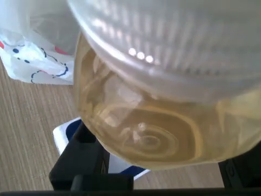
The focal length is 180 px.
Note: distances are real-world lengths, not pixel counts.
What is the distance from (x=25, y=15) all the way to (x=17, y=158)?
8.25 inches

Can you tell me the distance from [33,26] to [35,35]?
0.034m

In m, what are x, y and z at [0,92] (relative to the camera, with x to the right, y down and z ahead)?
(-0.177, -0.008, 0.254)

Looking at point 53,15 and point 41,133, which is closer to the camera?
point 41,133

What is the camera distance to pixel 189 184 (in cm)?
25.7

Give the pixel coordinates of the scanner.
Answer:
[69,136]

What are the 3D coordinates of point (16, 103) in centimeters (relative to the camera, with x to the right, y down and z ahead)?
(-15.4, 0.8, 25.3)

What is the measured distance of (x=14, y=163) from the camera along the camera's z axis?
22.0cm

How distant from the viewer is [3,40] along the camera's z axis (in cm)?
19.9

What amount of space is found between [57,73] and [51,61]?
16 mm

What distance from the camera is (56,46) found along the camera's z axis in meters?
0.296

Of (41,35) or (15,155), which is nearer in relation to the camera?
(15,155)

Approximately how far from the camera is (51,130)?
24.7 cm

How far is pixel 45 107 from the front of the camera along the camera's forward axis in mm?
259

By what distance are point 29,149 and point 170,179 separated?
0.192 metres

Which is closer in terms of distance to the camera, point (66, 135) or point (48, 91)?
point (66, 135)

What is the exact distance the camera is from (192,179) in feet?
0.857

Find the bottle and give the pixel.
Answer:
(175, 113)

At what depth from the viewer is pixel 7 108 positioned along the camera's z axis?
24.7cm
